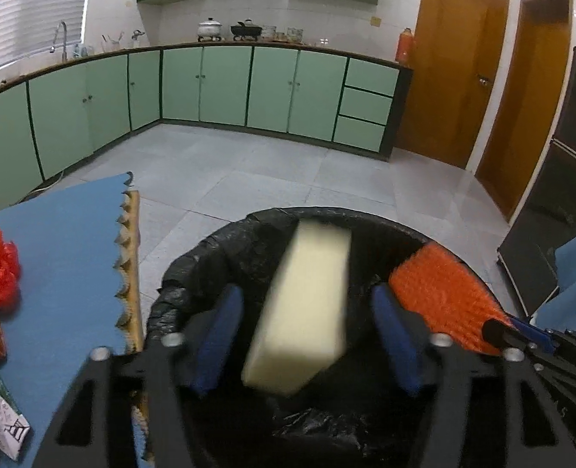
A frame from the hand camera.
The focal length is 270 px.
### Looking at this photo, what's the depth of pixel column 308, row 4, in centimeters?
172.3 cm

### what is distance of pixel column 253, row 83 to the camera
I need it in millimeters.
1841 mm

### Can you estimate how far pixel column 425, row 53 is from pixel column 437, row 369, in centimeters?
262.6 cm

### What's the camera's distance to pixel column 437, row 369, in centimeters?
6.5 cm

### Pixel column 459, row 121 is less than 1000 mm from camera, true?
no

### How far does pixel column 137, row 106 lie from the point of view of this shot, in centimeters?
183.9 cm

